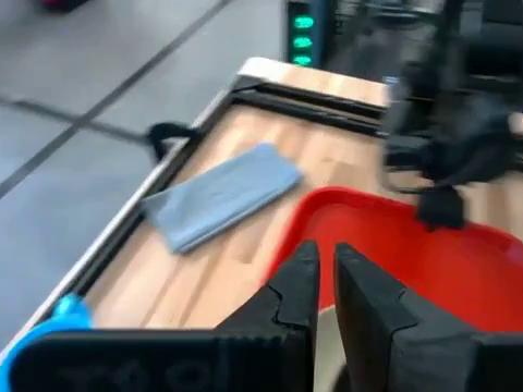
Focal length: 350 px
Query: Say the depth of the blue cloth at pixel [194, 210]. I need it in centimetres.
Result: 55.0cm
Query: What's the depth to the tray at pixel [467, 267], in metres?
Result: 0.508m
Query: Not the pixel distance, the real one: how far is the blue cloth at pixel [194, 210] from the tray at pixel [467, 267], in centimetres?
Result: 41.7cm
